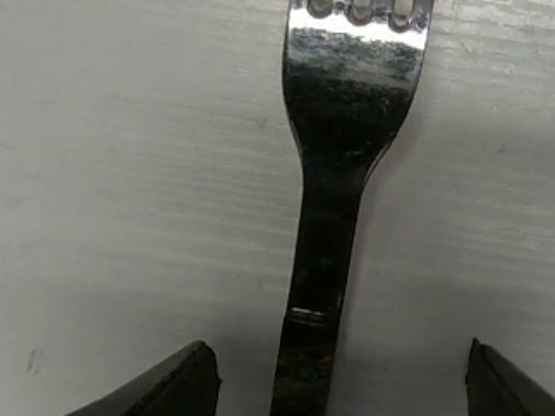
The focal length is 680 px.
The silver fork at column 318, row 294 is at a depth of 14.2 cm.
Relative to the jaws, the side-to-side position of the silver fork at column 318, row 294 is 0.4 cm left.
